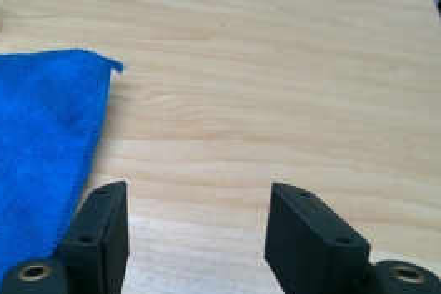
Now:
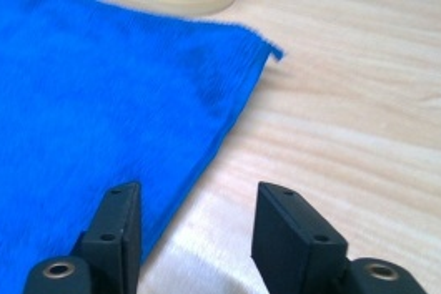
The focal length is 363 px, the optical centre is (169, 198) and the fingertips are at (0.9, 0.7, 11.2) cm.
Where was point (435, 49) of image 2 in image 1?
[165, 54]
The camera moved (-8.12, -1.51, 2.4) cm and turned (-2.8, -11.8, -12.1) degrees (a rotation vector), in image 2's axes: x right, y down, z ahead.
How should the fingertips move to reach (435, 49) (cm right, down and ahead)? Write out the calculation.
Same point in image 1: (165, 54)
Lens distortion: small
Corrected for the turn = (165, 54) rotated by (2.8, 11.8, 12.1) degrees = (275, 39)
Shift in x = 275 - 435 = -160 px
Pixels from centre = 275 - 169 = 106 px
Depth = (focal length · move right - pixels from centre · move ahead) / shift = (363 · (-8.12) - 106 · 2.4) / (-160) = (-2947.56 - 254.4) / (-160) = -3201.96 / (-160) = 20.0 cm
Right of the camera ≈ 14.8 cm
Down from the camera ≈ -8.4 cm
From the fingertips = (right, down, depth) - fingertips = (14.8, -8.4, 20.0) - (0.9, 0.7, 11.2) = (13.9, -9.1, 8.8) cm
If I closed now, would that point be between the fingertips? no
